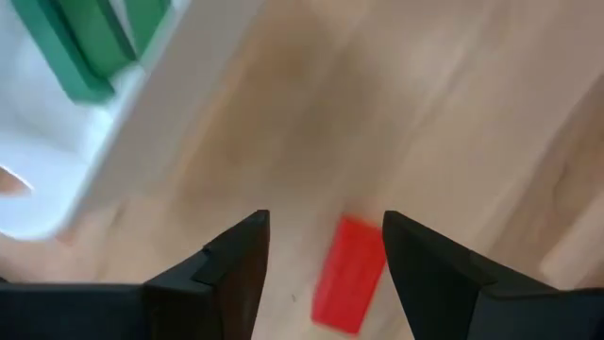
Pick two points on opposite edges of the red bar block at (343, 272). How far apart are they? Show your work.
True size ≈ 3.6 cm
Edge pixels: (324, 266), (378, 285)
Size in the image = √((378 − 324)² + (285 − 266)²) = 57 px
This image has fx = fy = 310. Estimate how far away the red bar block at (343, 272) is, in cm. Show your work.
Distance = focal length × true size / size in the image = 310 × 3.6 / 57 = 19.6 cm
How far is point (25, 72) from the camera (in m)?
0.205
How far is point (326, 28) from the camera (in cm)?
18.6
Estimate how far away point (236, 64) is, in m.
0.193
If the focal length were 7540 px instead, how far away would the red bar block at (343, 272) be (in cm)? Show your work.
Distance = focal length × true size / size in the image = 7540 × 3.6 / 57 = 476.2 cm
